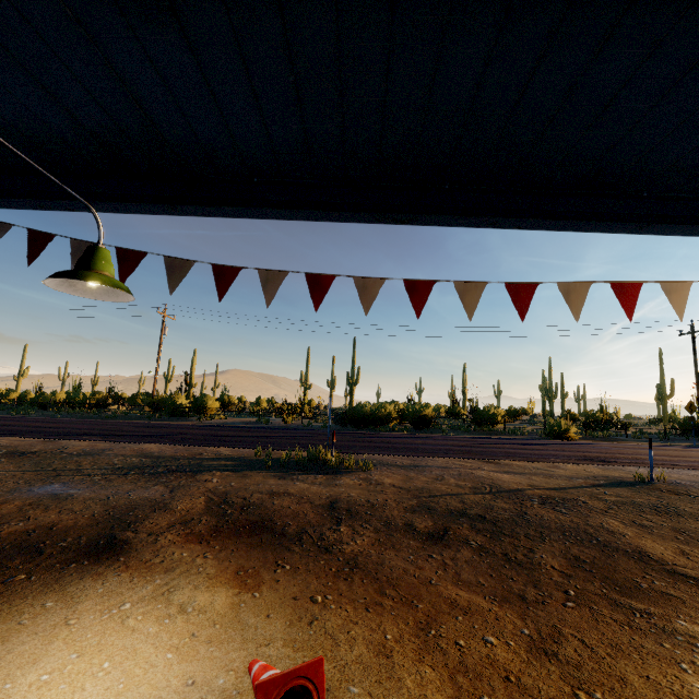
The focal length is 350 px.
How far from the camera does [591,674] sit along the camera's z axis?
2705 millimetres

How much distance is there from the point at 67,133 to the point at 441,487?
8.18 metres

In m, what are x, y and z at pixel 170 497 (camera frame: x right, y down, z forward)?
(-3.18, 2.63, 6.22)

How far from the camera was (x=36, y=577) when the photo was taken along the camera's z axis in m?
3.57

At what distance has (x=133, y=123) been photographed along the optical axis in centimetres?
304

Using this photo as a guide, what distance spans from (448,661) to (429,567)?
1.52m

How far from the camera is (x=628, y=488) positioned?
830cm

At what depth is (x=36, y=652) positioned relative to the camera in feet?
8.61

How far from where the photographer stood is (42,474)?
747 centimetres

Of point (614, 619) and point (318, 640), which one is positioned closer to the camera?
point (318, 640)

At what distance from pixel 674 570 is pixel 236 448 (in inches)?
425

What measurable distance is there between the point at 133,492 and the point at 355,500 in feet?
13.4

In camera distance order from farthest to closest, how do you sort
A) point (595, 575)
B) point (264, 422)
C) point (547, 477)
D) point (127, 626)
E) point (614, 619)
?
point (264, 422)
point (547, 477)
point (595, 575)
point (614, 619)
point (127, 626)

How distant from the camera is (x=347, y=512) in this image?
5.89 m

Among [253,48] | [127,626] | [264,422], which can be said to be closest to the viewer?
[253,48]

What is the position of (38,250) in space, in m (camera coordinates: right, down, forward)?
(-3.26, -1.04, 3.67)

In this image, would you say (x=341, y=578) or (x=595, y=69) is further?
(x=341, y=578)

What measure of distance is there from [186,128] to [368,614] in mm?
4708

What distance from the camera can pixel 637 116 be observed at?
8.77 feet

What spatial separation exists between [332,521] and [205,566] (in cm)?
208

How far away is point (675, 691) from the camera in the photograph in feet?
8.46

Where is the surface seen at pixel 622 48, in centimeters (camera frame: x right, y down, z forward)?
(171, -188, 219)

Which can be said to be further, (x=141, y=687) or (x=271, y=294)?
(x=271, y=294)
